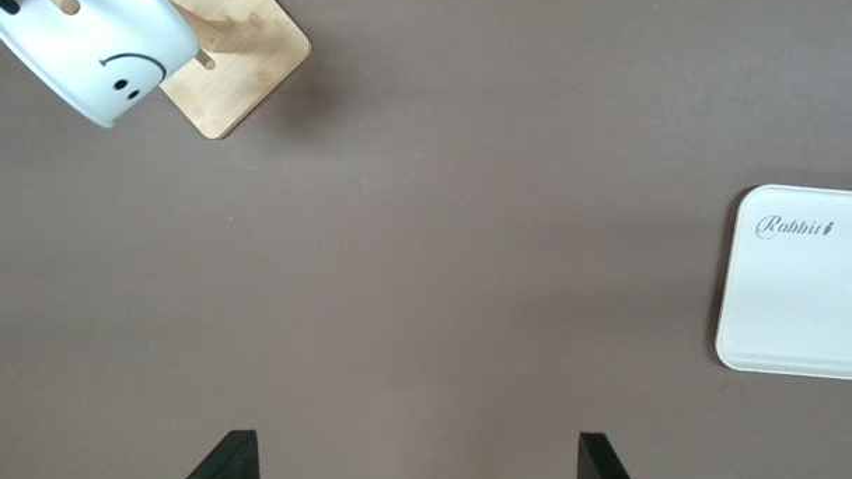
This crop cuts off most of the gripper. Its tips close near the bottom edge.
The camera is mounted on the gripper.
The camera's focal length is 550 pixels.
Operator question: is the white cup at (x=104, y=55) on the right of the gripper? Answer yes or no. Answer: No.
